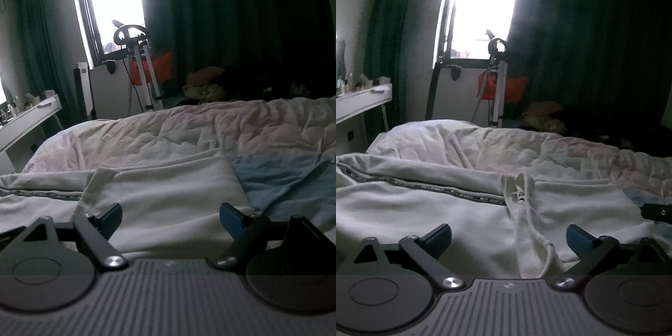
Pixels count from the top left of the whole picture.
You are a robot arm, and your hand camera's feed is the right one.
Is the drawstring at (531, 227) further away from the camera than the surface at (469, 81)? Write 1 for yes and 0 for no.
0
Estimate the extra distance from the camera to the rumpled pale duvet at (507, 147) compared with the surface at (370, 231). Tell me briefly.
Just about 0.39 m.
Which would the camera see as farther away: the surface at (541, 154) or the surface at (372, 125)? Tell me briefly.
the surface at (372, 125)
